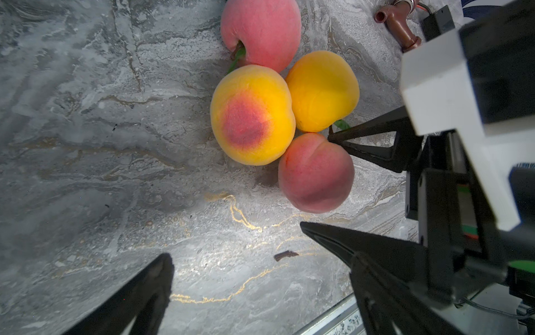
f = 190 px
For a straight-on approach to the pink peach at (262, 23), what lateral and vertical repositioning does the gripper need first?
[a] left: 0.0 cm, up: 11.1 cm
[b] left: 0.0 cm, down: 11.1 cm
[a]
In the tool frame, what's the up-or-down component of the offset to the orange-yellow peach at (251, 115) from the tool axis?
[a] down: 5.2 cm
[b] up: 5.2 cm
[b]
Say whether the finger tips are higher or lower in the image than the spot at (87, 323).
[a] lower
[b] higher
[b]
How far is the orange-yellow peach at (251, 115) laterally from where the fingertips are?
Left: 0.9 cm
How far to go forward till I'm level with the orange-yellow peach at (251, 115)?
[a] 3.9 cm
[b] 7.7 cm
[b]
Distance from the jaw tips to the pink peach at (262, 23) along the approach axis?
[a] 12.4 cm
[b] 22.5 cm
[a]
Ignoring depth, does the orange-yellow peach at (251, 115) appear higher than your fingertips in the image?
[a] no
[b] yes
[b]
